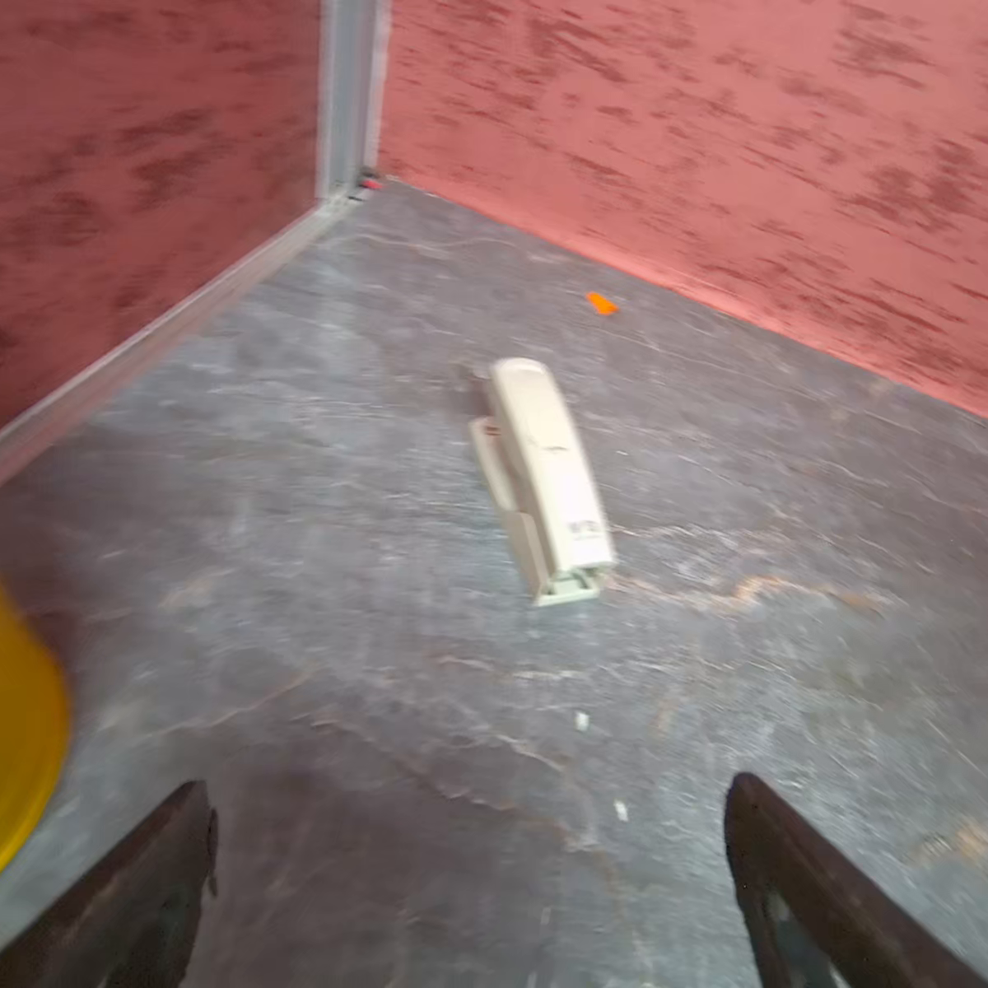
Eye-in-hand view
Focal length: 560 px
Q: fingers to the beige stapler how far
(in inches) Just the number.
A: 6
